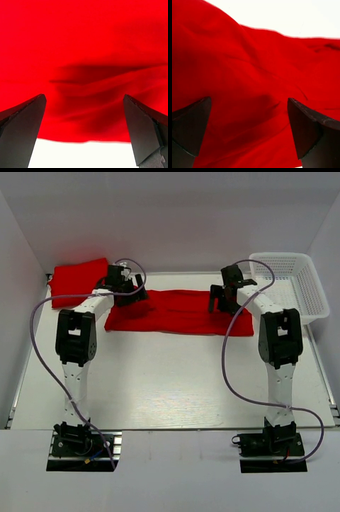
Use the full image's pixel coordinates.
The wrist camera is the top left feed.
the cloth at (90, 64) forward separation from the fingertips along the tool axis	0.04 m
